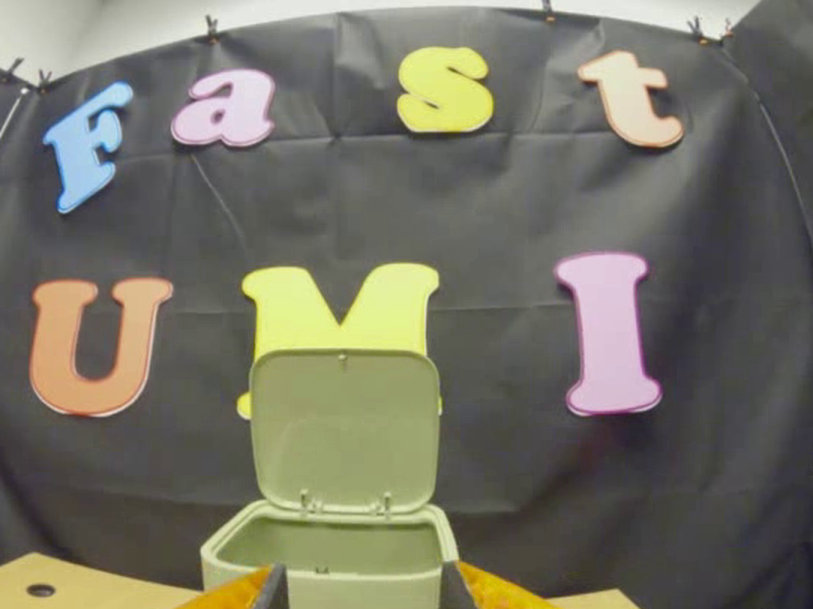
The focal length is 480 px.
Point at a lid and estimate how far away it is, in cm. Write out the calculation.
Pixel: (341, 401)
Endpoints: (251, 431), (438, 431)
Apparent size = 438 - 251 = 187 px
Real size ≈ 19.8 cm
Distance = focal length * real size / apparent size = 480 * 19.8 / 187 = 50.8 cm
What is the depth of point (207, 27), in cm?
93.5
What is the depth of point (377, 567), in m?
0.489
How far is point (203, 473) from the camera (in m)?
0.786
